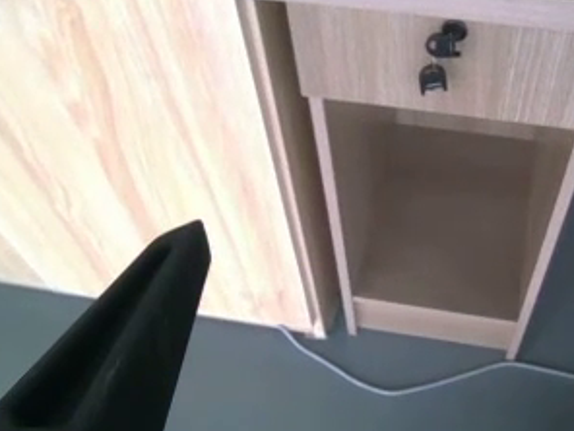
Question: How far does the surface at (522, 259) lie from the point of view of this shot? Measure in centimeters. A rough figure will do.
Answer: 96 centimeters

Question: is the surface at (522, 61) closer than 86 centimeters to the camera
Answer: Yep

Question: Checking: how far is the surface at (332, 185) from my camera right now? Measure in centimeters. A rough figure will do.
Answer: 76 centimeters

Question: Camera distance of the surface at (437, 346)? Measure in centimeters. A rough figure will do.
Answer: 104 centimeters

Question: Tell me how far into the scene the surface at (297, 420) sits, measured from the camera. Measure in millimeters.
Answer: 1004 millimeters

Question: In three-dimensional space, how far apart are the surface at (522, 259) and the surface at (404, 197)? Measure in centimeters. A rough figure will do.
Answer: 23 centimeters

